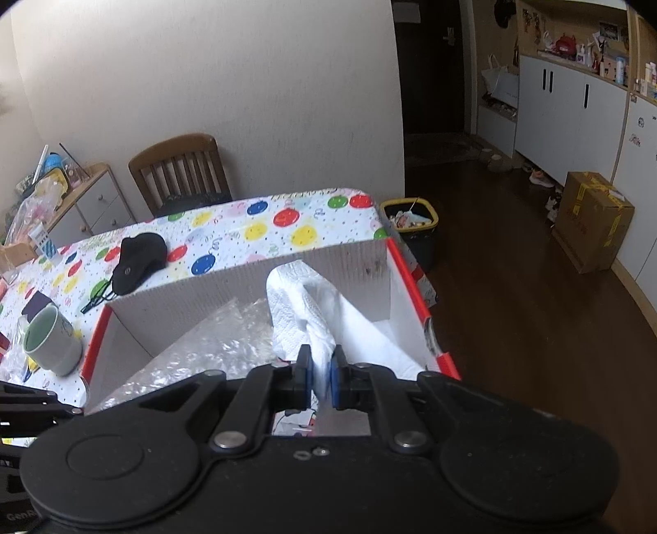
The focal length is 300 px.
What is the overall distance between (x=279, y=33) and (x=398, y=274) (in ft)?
3.496

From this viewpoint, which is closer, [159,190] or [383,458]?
[383,458]

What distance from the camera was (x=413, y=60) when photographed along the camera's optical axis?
203.7 cm

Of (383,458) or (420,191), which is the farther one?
(420,191)

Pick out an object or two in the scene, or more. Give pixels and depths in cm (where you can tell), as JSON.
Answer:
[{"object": "grey-green mug", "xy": [51, 343]}, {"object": "brown carton", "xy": [591, 217]}, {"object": "wooden chair", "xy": [180, 172], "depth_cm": 113.8}, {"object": "bubble wrap", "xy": [221, 340]}, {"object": "bin", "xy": [411, 222], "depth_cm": 125.0}, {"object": "white paper towel", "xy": [302, 304], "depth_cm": 13.7}]

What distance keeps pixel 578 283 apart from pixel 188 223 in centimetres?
164.9

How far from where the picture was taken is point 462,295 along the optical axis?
48.11 inches

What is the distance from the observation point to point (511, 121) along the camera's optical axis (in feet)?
5.929

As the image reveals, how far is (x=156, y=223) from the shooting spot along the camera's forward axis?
56.6 cm

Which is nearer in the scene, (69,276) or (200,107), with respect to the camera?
(69,276)

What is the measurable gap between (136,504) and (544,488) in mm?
70

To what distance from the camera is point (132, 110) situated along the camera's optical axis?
919 millimetres

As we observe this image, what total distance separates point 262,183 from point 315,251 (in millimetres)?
1083

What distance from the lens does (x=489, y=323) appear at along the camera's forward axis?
3.597 feet

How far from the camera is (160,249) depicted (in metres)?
0.450

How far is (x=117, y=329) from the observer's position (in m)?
0.251

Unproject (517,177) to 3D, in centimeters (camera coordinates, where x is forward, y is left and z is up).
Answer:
(188.4, -147.4, 77.6)

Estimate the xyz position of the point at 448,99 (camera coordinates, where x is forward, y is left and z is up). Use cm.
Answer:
(229.4, -115.9, 166.4)
